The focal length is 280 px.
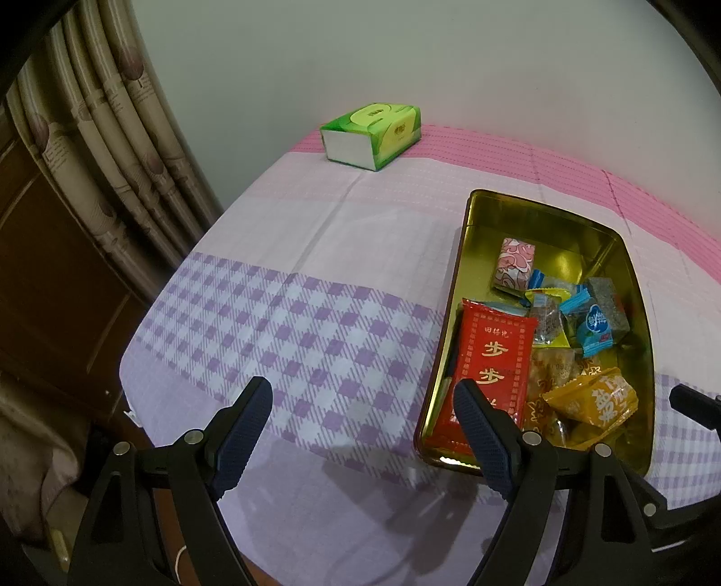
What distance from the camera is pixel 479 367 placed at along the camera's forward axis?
162mm

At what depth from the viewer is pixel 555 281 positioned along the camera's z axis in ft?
0.658

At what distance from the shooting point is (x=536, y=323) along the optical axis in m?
0.176

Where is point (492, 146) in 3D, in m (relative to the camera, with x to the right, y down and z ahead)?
(0.219, -0.264, 0.369)

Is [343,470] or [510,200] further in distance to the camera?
[510,200]

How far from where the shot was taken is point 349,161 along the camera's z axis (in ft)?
1.191

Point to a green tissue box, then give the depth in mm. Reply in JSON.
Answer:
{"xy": [372, 135], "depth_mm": 308}

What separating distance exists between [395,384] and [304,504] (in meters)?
0.109

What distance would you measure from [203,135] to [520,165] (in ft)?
2.726

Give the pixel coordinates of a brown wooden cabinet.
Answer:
(45, 271)

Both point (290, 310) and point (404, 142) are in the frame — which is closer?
point (290, 310)

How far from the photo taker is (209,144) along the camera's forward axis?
0.650 metres

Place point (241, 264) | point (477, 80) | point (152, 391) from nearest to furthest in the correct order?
point (152, 391)
point (241, 264)
point (477, 80)

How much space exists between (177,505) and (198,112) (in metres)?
0.893

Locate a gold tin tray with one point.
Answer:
(469, 253)

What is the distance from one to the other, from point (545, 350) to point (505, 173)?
281 mm

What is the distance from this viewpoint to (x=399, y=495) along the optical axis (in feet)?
0.484

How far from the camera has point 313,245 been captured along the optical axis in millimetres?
280

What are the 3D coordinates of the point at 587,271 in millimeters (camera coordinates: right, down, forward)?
(240, -35, 219)

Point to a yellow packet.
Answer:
(595,401)

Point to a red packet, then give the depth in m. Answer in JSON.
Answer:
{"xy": [489, 361], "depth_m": 0.164}

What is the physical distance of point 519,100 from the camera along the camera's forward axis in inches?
12.41
